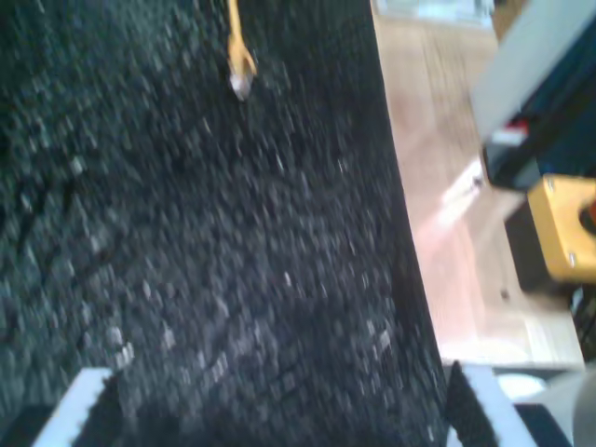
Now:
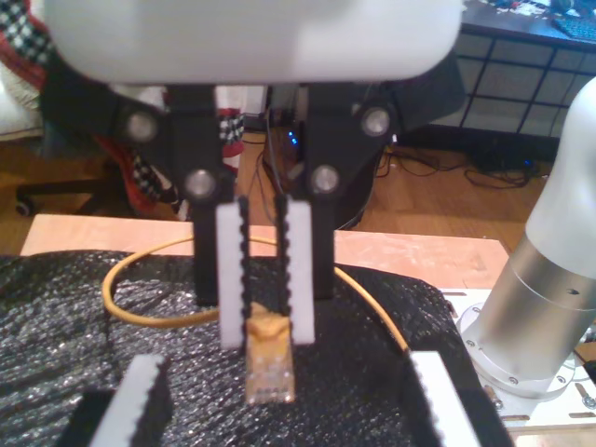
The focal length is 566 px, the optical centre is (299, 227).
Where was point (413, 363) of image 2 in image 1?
moved
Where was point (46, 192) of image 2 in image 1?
out of view
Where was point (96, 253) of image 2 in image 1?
out of view
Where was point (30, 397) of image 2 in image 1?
out of view
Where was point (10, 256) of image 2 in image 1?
out of view
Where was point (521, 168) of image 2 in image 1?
out of view
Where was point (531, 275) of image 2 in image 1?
out of view
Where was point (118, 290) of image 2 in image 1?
out of view
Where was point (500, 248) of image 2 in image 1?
out of view
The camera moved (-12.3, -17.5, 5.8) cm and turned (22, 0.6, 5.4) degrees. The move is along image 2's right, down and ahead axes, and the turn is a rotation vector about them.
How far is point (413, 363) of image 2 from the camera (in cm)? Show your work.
In image 1: it moved, so can't triangulate
Depth by eye ≈ 12.5 cm
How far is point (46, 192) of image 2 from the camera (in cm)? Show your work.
In image 1: out of view, so can't triangulate
Depth by eye ≈ 172.5 cm
